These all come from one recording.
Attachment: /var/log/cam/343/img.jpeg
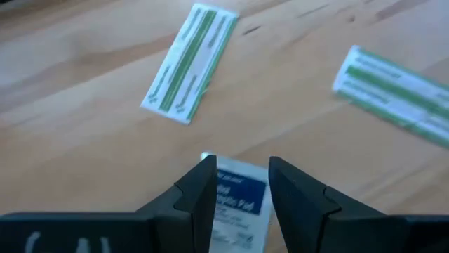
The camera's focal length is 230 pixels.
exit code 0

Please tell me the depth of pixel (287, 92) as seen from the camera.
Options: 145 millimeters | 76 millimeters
145 millimeters
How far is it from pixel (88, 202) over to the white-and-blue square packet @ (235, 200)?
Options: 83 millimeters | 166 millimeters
83 millimeters
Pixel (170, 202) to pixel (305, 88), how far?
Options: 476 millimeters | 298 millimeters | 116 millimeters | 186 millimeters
116 millimeters
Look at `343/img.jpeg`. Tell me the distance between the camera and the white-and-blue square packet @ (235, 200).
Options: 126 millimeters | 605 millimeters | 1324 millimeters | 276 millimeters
126 millimeters
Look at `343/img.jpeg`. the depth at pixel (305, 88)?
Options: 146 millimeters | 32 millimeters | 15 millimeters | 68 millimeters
146 millimeters
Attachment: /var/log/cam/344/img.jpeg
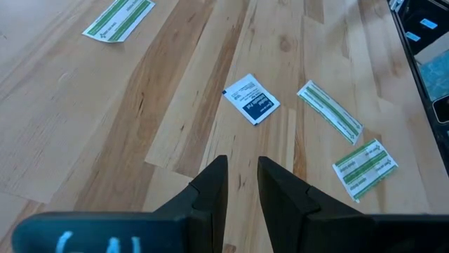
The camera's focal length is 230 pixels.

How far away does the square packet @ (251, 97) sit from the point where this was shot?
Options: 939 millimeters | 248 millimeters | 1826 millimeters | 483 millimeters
248 millimeters
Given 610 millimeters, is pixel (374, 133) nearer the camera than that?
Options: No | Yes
Yes
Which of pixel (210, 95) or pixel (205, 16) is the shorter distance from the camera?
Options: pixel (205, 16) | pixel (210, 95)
pixel (210, 95)
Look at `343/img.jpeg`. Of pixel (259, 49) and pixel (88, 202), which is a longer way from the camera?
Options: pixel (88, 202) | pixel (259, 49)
pixel (259, 49)
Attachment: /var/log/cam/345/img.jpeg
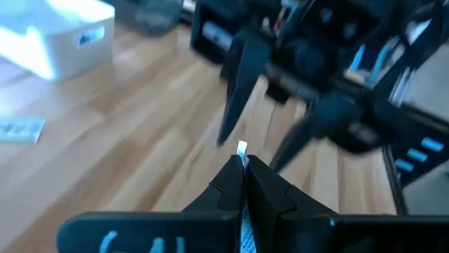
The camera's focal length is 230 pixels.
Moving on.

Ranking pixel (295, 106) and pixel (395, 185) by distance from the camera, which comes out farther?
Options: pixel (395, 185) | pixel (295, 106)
pixel (295, 106)
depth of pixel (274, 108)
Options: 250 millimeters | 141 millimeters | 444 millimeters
444 millimeters
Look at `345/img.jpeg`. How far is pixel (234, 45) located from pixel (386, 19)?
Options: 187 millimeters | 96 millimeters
96 millimeters
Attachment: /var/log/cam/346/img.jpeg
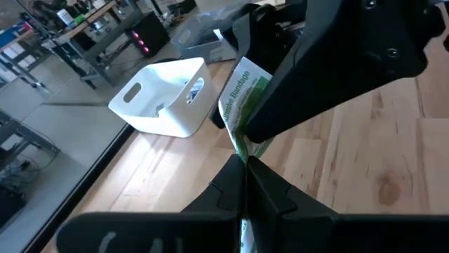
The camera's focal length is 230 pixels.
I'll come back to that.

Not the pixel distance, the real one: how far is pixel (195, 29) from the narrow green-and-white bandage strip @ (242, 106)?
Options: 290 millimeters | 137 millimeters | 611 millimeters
611 millimeters
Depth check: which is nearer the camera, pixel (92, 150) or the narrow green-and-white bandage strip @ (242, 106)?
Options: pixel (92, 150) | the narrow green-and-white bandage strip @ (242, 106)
the narrow green-and-white bandage strip @ (242, 106)
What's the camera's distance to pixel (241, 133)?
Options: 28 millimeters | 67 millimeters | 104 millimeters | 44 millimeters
104 millimeters
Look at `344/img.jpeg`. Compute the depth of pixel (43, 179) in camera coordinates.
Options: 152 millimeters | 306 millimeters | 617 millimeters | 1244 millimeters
152 millimeters
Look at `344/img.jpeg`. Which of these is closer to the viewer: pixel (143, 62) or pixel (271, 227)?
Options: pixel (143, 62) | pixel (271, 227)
pixel (271, 227)
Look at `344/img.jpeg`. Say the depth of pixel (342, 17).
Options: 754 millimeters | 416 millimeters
416 millimeters
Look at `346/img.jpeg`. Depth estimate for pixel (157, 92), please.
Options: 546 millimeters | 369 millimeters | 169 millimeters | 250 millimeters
546 millimeters
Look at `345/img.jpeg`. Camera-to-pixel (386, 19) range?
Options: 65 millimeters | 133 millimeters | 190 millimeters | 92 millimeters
133 millimeters
